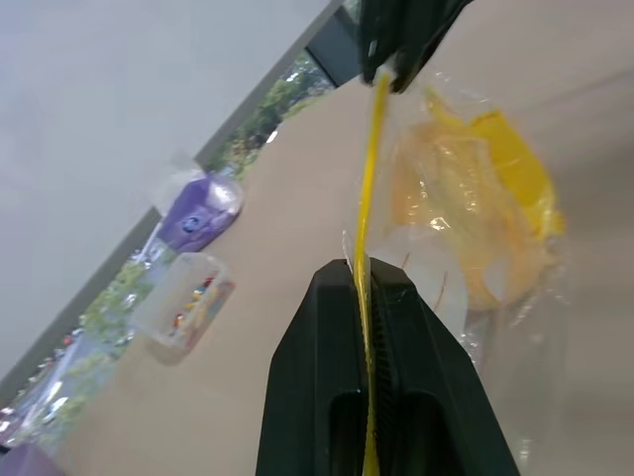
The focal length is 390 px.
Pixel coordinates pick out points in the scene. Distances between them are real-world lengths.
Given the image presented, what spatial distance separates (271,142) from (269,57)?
31.8 cm

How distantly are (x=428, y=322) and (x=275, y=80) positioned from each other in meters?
0.948

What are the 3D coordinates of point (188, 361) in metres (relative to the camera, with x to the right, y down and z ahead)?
(-0.124, 0.117, 0.372)

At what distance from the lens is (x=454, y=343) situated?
2.65 inches

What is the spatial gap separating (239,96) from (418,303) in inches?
34.57

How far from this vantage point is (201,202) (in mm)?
569

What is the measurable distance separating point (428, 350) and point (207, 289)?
35.7 cm

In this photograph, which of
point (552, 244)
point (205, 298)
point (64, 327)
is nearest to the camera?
point (552, 244)

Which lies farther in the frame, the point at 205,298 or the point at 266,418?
the point at 205,298

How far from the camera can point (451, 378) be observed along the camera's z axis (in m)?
0.061

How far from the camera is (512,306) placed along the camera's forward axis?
172 mm

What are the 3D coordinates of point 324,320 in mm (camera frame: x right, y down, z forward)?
(1, 14, 69)

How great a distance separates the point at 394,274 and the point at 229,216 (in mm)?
510

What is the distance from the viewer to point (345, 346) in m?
0.064

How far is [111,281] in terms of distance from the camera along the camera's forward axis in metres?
0.680

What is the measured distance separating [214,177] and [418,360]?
56.2cm

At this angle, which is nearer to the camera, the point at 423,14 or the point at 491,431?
the point at 491,431

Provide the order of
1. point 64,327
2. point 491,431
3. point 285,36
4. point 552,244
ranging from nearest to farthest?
point 491,431
point 552,244
point 64,327
point 285,36

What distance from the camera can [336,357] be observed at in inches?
2.46

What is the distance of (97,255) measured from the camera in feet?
2.195

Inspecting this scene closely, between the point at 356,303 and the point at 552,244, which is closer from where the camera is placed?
the point at 356,303

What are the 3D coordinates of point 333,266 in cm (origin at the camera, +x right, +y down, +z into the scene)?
(0.3, 0.6, 8.6)

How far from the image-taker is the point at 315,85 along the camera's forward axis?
1.133m
